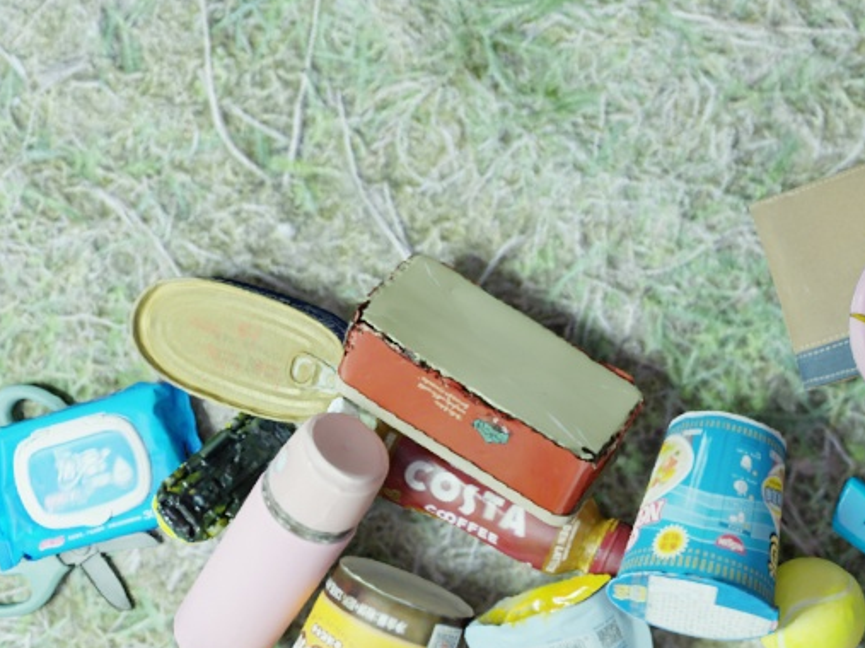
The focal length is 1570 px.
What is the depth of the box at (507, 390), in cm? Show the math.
Edges: (359, 308), (609, 462)
Real size ~ 17.2 cm
Apparent size = sqrt((609 - 359)**2 + (462 - 308)**2) = 294 px
Distance from the camera = focal length * real size / apparent size = 1570 * 17.2 / 294 = 91.9 cm
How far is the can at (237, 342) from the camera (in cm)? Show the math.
Edges: (133, 311), (337, 381)
Real size ~ 13.5 cm
Apparent size = sqrt((337 - 133)**2 + (381 - 311)**2) = 216 px
Distance from the camera = focal length * real size / apparent size = 1570 * 13.5 / 216 = 98.1 cm
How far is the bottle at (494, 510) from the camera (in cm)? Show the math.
Edges: (389, 469), (624, 554)
Real size ~ 15.2 cm
Apparent size = sqrt((624 - 389)**2 + (554 - 469)**2) = 250 px
Distance from the camera = focal length * real size / apparent size = 1570 * 15.2 / 250 = 95.5 cm
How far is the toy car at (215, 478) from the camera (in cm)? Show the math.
Edges: (258, 416), (173, 537)
Real size ~ 9.3 cm
Apparent size = sqrt((258 - 173)**2 + (537 - 416)**2) = 148 px
Distance from the camera = focal length * real size / apparent size = 1570 * 9.3 / 148 = 98.7 cm
